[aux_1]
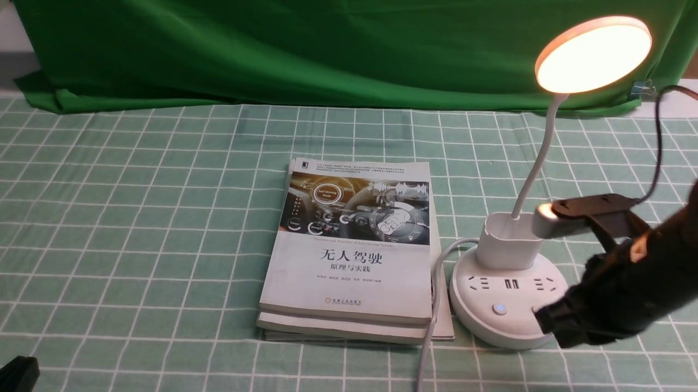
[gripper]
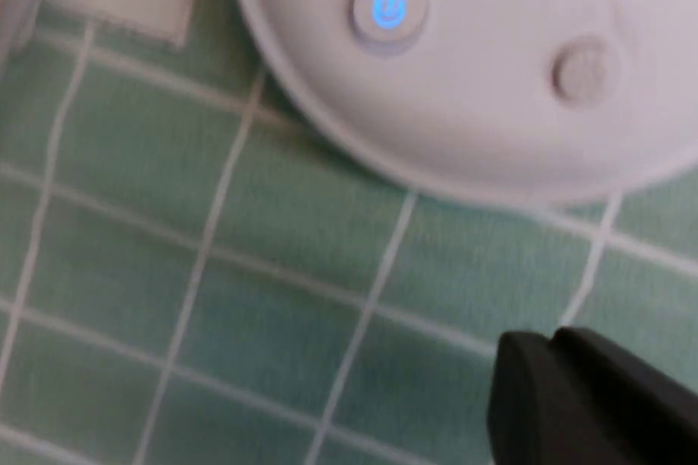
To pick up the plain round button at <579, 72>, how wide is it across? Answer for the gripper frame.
1.3 cm
